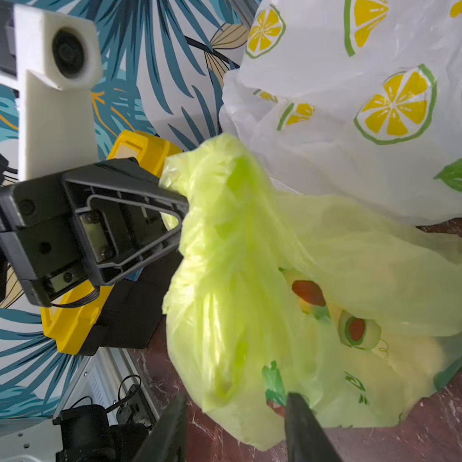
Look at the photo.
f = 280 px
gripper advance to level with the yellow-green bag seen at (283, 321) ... 33 millimetres
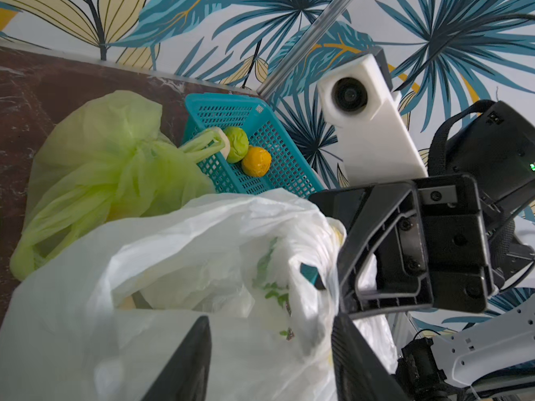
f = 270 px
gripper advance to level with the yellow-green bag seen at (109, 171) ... 170 millimetres
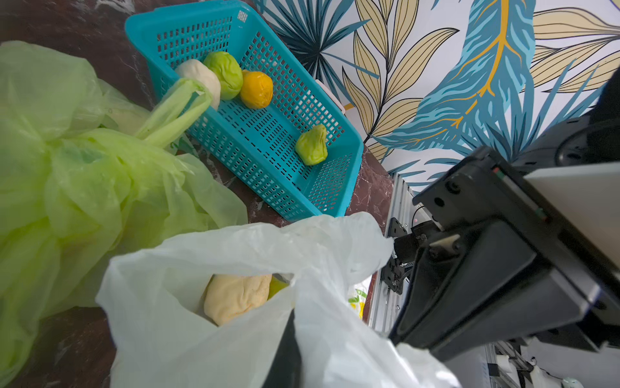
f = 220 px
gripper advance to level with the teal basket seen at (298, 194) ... 204 millimetres
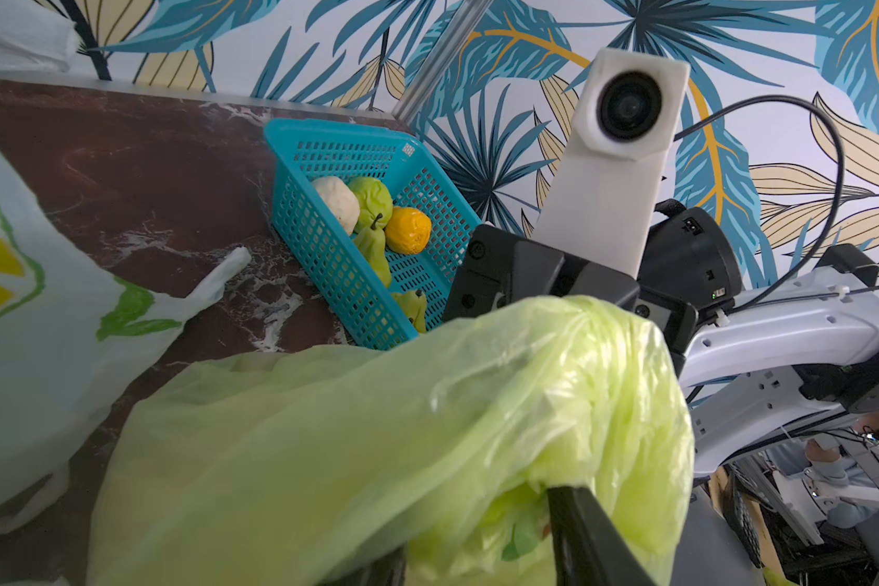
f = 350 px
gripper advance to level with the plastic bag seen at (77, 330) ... 83 millimetres
